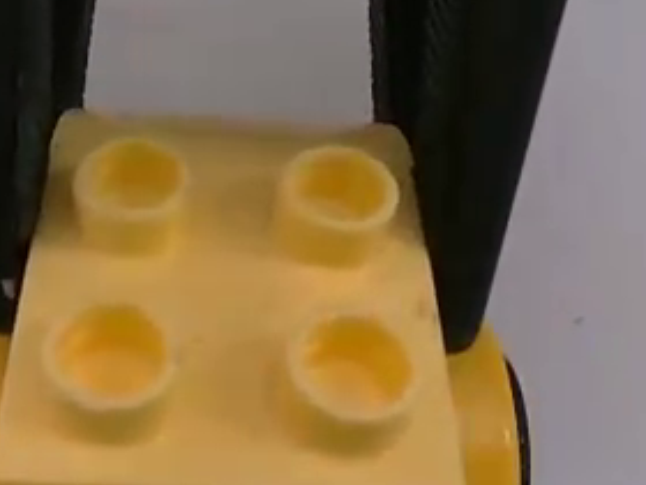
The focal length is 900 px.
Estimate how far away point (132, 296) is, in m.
0.075
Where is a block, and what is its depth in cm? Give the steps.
Location: (229, 396)
Edge pixels: (15, 334), (442, 345)
Size in pixels = √((442 - 15)² + (345 - 334)²) = 427 px
Physical size ≈ 3.5 cm
Distance = focal length × physical size / size in pixels = 900 × 3.5 / 427 = 7.4 cm
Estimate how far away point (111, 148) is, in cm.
8.1
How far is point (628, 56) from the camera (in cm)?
17.5
